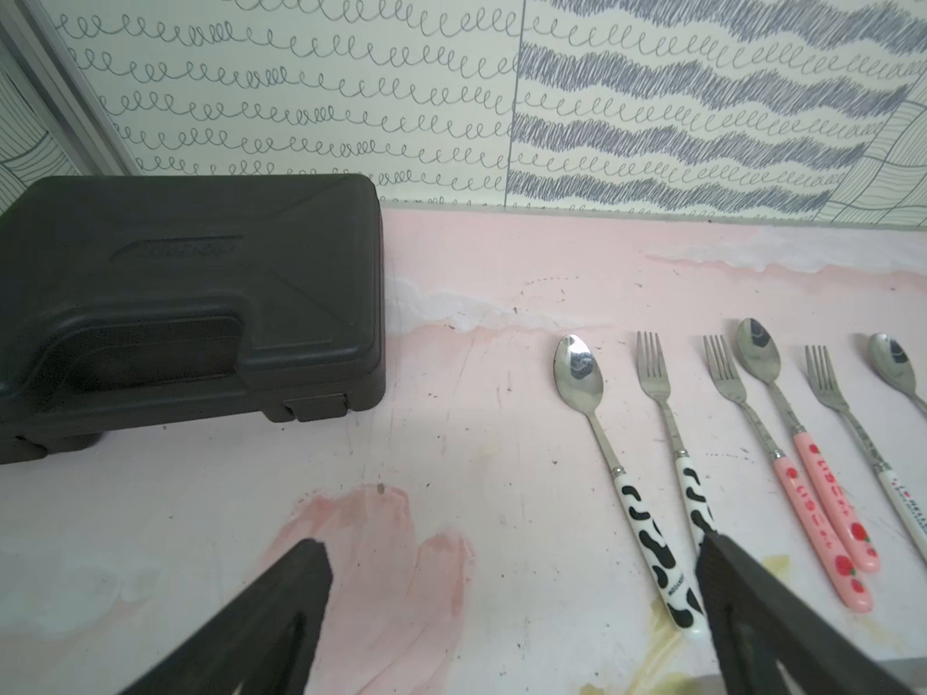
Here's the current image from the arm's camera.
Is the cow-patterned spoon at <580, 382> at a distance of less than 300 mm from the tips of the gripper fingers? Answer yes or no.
yes
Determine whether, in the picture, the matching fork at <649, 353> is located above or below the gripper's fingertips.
above
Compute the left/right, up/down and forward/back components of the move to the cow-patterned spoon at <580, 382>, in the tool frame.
right 4.8 cm, down 6.7 cm, forward 17.9 cm
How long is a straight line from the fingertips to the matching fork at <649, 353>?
approx 26.0 cm
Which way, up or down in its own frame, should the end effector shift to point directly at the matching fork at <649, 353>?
down
